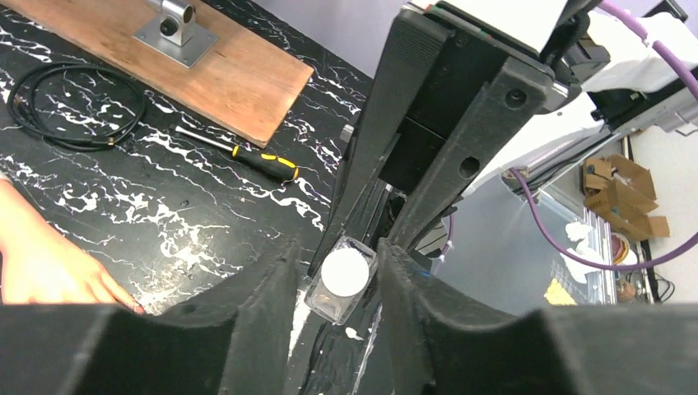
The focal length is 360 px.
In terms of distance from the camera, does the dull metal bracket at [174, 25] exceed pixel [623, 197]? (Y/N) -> N.
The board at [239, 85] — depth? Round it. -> 61 centimeters.
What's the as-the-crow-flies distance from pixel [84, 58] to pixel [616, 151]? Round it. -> 361 centimeters.
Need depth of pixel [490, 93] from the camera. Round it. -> 14 centimeters.
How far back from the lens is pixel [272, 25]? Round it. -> 73 centimeters.
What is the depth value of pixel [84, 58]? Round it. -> 53 centimeters.
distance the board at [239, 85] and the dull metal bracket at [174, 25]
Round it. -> 13 centimeters.
